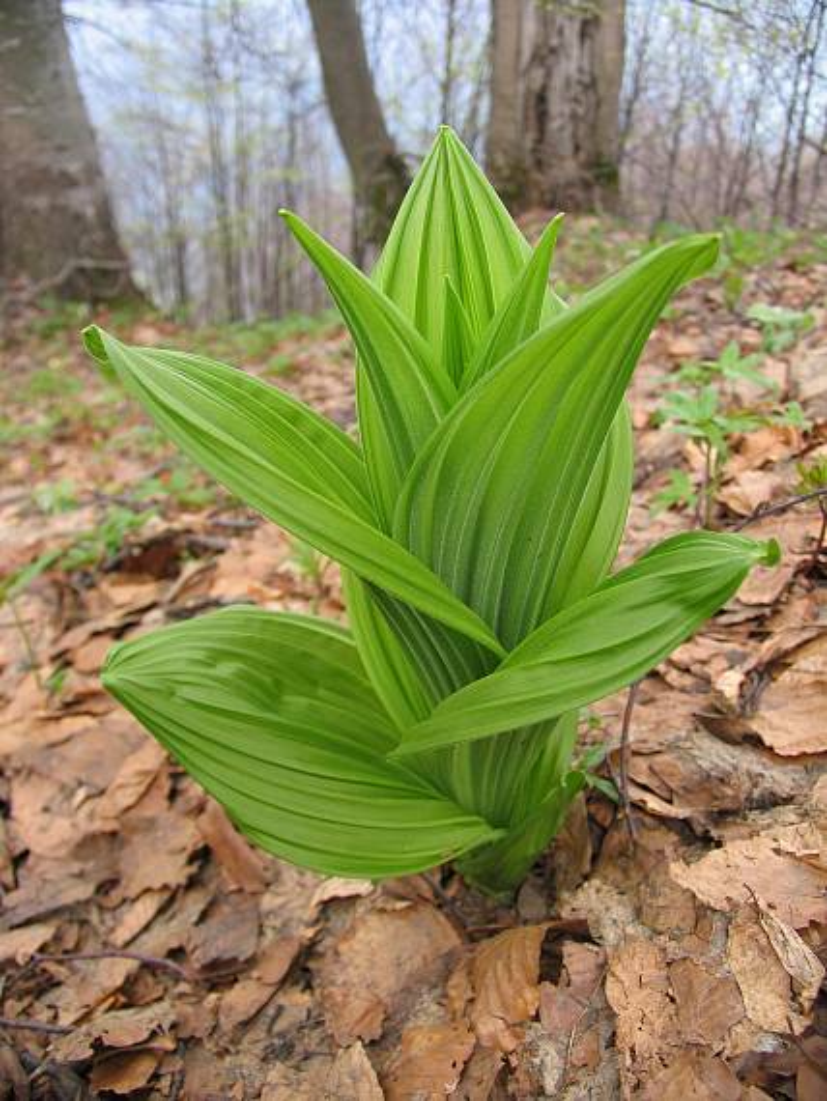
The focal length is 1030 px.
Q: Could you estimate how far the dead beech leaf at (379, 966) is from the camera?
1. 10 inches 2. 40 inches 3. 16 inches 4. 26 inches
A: 3. 16 inches
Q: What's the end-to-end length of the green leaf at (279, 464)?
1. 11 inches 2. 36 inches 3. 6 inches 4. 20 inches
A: 3. 6 inches
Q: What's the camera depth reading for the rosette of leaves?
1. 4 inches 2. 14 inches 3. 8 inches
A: 2. 14 inches
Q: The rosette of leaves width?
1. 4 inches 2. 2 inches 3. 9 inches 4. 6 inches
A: 3. 9 inches
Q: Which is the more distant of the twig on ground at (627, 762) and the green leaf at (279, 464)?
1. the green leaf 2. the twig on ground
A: 2. the twig on ground
